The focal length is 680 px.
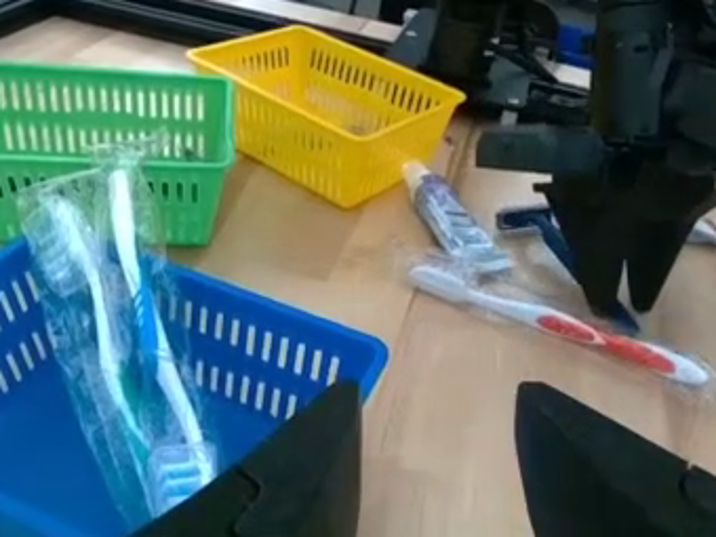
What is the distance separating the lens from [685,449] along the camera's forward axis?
0.30 m

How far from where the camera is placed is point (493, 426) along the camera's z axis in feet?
0.98

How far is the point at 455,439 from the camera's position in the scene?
29.0cm

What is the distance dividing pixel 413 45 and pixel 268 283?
349 mm

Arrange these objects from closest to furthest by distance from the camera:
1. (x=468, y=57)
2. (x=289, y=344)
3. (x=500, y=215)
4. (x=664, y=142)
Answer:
(x=289, y=344), (x=664, y=142), (x=500, y=215), (x=468, y=57)

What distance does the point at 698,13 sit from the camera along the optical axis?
1.035 feet

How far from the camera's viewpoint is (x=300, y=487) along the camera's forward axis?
70 millimetres

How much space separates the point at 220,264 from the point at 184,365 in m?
0.13

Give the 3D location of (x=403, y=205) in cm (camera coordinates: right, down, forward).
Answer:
(2.9, -4.0, 44.3)

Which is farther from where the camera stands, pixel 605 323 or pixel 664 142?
pixel 605 323

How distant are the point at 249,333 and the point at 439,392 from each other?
0.318 ft

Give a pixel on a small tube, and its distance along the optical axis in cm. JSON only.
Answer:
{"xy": [443, 213], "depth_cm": 41.4}

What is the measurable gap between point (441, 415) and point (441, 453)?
0.02 metres

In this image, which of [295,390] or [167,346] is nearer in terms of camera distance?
[167,346]

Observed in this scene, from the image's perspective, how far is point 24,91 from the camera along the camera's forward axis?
1.332 feet

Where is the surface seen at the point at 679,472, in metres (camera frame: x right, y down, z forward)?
(0.034, 0.022, 0.070)

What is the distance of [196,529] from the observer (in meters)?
0.06

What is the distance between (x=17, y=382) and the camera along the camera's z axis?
0.904 feet
